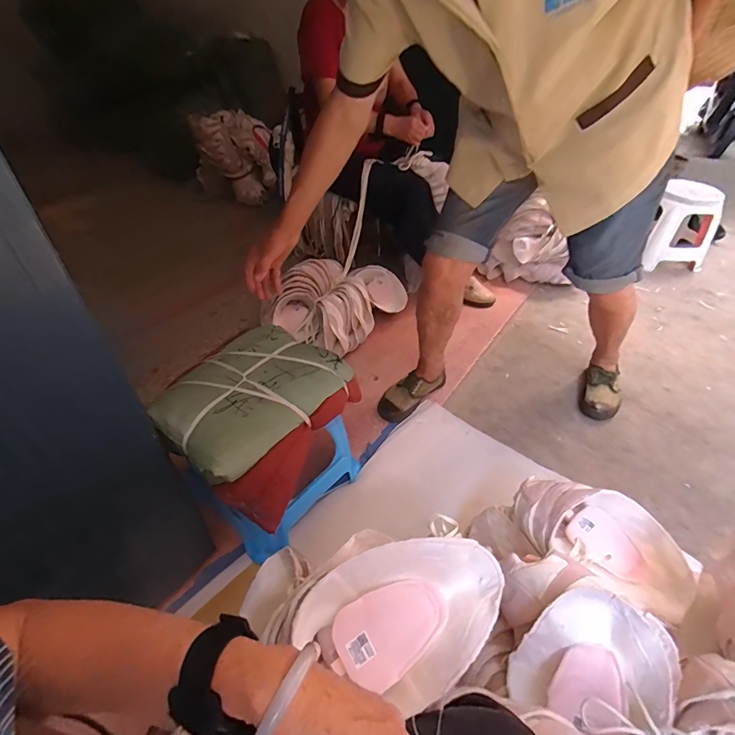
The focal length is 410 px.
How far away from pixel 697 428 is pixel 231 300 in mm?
1535

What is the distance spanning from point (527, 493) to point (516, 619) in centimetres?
22.0

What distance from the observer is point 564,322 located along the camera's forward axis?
1498mm

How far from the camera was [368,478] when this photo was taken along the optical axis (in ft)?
3.029

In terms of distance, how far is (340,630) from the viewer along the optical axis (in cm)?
44.5

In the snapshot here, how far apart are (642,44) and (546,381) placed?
84.4cm

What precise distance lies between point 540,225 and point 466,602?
1.511 m

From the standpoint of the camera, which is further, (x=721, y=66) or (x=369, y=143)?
(x=369, y=143)

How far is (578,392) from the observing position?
121.7 cm

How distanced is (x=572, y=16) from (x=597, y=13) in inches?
1.39

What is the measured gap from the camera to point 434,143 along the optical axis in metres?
1.507

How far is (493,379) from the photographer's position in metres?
1.270

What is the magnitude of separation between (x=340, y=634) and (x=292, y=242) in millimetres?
686

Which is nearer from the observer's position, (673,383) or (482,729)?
(482,729)

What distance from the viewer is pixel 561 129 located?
71.1 cm

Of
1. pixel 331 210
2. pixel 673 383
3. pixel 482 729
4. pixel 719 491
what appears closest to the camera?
pixel 482 729

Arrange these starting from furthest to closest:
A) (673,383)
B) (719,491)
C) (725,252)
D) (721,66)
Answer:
(725,252) > (673,383) > (719,491) > (721,66)

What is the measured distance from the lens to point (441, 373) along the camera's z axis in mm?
1165

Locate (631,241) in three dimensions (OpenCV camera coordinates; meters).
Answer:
(0.551, -0.262, 0.845)

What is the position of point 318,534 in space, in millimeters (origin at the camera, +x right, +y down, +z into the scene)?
(-102, 348, 847)

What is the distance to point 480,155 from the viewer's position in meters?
0.793

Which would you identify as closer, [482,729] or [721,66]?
[482,729]

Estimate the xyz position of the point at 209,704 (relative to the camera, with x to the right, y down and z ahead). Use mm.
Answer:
(-99, 210, 253)
